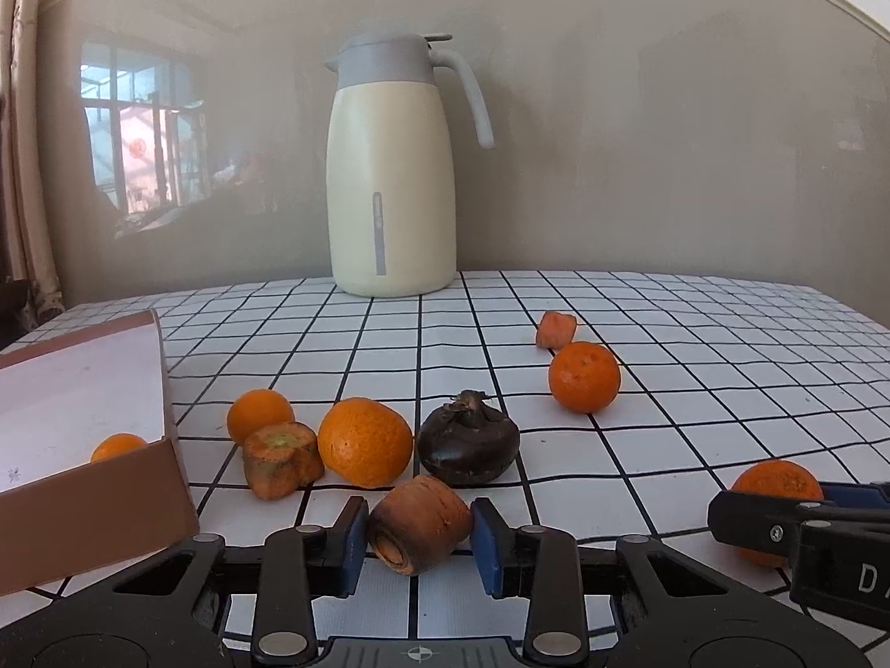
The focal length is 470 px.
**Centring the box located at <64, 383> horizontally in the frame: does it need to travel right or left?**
Right.

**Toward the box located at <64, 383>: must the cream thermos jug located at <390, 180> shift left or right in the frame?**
Left.

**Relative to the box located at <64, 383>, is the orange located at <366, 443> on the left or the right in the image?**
Right.

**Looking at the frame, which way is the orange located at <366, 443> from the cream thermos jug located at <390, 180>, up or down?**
Down.

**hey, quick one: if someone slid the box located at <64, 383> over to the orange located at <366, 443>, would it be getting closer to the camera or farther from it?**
Closer.

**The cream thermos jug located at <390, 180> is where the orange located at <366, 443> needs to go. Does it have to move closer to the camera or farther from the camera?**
Farther.

